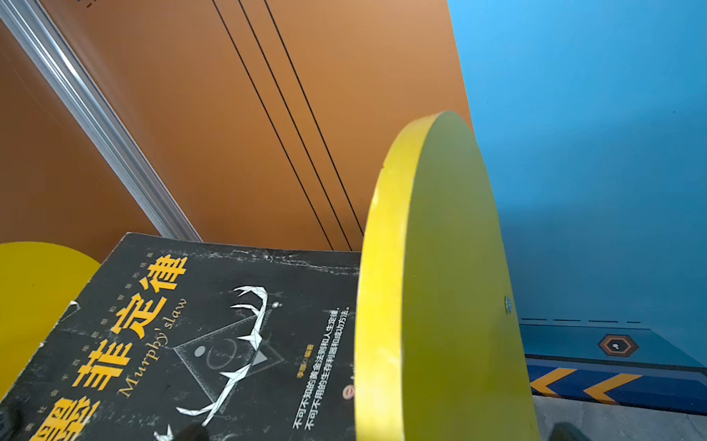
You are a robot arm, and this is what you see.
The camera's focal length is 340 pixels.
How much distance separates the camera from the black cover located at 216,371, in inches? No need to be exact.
7 in
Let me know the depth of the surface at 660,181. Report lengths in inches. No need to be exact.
13 in
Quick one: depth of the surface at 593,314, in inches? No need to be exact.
18 in
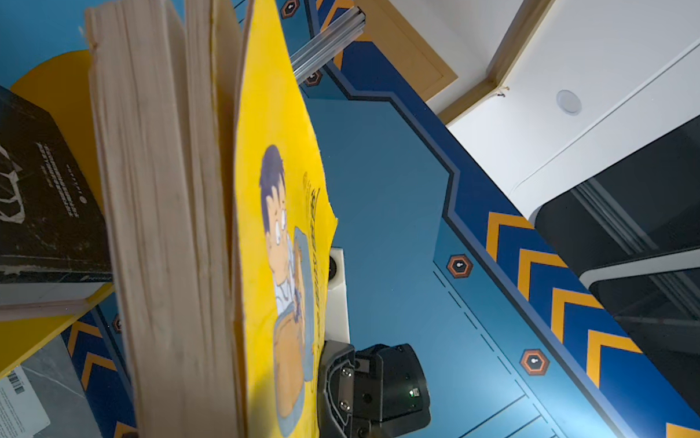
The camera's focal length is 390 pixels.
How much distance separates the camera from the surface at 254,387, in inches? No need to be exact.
3 in
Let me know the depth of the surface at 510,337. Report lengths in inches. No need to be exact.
31 in
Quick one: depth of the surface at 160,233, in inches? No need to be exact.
3 in
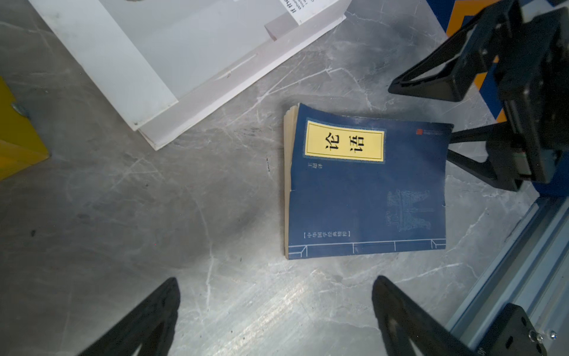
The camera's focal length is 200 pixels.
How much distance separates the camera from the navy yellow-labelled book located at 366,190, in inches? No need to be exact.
8 in
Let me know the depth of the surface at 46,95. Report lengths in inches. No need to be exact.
6 in
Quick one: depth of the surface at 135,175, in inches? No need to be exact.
6 in
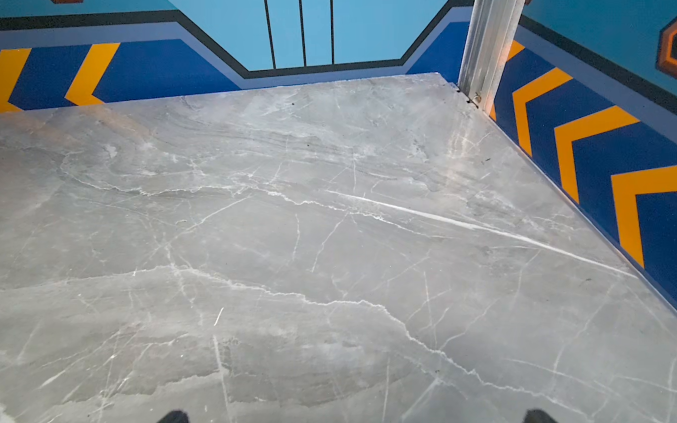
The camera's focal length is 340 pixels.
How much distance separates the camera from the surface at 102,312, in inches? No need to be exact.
8 in
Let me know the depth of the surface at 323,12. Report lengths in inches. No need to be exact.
16 in
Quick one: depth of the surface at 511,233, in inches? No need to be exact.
10 in
